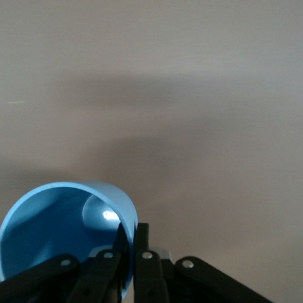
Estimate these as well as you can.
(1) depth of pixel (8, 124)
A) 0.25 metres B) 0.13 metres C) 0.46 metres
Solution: A) 0.25 metres
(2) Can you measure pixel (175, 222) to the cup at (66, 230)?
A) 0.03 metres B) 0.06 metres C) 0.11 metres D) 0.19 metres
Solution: D) 0.19 metres
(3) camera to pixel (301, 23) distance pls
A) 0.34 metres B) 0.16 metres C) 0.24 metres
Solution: A) 0.34 metres
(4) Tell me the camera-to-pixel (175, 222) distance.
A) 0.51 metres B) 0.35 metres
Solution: B) 0.35 metres
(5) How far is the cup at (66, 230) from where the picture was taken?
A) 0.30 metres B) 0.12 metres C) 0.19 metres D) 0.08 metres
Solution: C) 0.19 metres
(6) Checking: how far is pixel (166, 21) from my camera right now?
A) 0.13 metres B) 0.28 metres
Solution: B) 0.28 metres
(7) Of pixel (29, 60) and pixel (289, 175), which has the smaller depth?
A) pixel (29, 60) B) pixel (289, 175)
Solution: A) pixel (29, 60)
